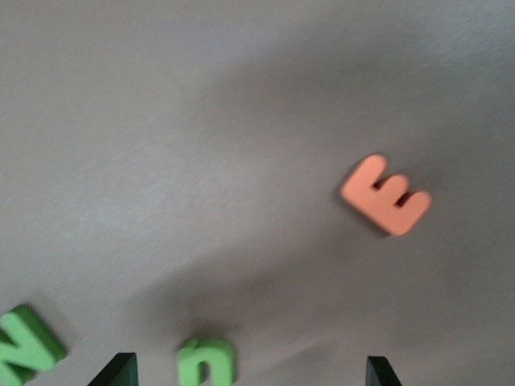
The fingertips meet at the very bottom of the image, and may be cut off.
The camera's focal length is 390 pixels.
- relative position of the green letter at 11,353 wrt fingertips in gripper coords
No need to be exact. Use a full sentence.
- For the jaws to reach the green letter at 11,353, they need to travel 4 inches to the left, 0 inches up and 0 inches forward.
